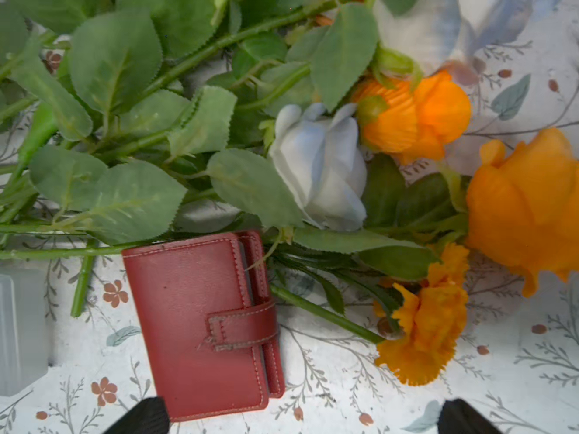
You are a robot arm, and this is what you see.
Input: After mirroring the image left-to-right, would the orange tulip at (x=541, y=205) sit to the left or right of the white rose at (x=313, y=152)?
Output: left
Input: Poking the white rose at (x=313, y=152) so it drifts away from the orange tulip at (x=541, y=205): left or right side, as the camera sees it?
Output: right
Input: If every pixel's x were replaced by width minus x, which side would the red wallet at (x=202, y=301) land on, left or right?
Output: right
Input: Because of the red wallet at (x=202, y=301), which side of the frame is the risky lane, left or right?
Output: left
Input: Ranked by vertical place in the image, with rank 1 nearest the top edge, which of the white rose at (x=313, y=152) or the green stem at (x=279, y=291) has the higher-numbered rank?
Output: the green stem
